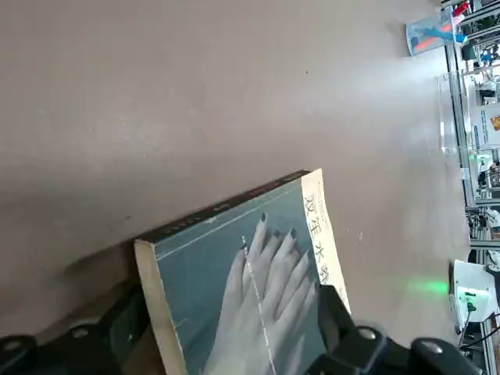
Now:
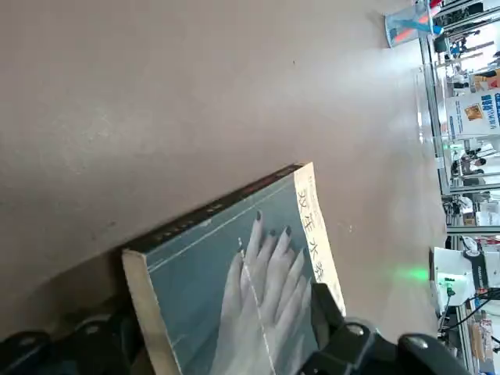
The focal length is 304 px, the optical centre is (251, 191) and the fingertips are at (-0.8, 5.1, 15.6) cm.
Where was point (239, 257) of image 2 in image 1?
[242, 254]
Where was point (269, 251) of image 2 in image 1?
[273, 251]
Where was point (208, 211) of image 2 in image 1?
[214, 209]
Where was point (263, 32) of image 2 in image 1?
[277, 43]
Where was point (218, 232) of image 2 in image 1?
[223, 229]
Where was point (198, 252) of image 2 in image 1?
[203, 246]
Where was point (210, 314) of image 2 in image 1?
[212, 304]
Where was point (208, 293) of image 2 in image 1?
[211, 284]
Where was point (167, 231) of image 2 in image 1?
[175, 226]
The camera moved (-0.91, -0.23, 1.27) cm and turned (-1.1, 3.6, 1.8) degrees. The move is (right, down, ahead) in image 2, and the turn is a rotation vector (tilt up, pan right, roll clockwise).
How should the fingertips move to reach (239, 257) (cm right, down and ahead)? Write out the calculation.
In image 1: (242, 254)
Lens distortion: small
Without the rotation = (242, 254) rotated by (1.1, -3.6, -1.8) degrees = (225, 249)
Parallax in x = 225 − 239 = -14 px
Pixels from centre = 225 − 251 = -26 px
Depth = (focal length × move right − pixels from centre × move ahead) / parallax = (304 × (-0.91) − (-26) × 1.27) / (-14) = (-276.64 − (-33.02)) / (-14) = -243.62 / (-14) = 17.4 cm
Right of the camera = (x − centre x) × depth / focal length = (239 − 251) × 17.4 / 304 = -0.7 cm
Down from the camera = (y − centre y) × depth / focal length = (257 − 191) × 17.4 / 304 = 3.8 cm
Offset = (right, down, depth) − fingertips = (-0.7, 3.8, 17.4) − (-0.8, 5.1, 15.6) = (0.1, -1.3, 1.8) cm
Between the fingers? no
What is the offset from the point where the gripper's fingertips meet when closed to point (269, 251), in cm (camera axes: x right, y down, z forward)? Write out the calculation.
In image 1: (273, 251)
Lens distortion: small, but the parallax is too slight for a reliable depth
Estimated depth ≈ 20.2 cm
Right of the camera = (x − centre x) × depth / focal length = (269 − 251) × 20.2 / 304 = 1.2 cm
Down from the camera = (y − centre y) × depth / focal length = (251 − 191) × 20.2 / 304 = 4.0 cm
Offset = (right, down, depth) − fingertips = (1.2, 4.0, 20.2) − (-0.8, 5.1, 15.6) = (2.0, -1.1, 4.6) cm
Between the fingers? no
